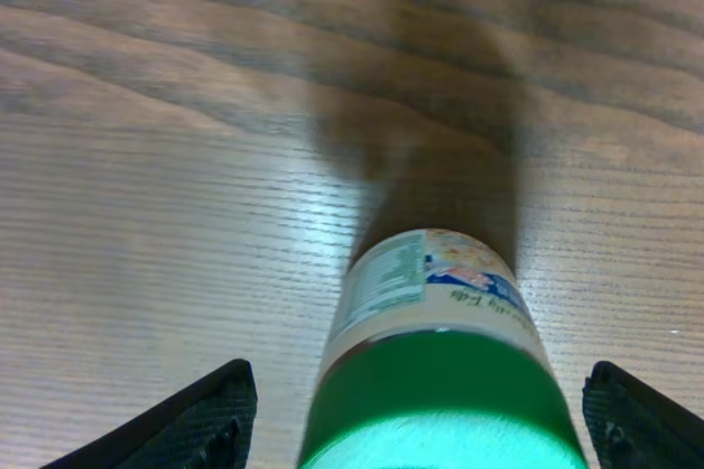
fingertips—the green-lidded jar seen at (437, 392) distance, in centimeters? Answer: Around 1.5 centimeters
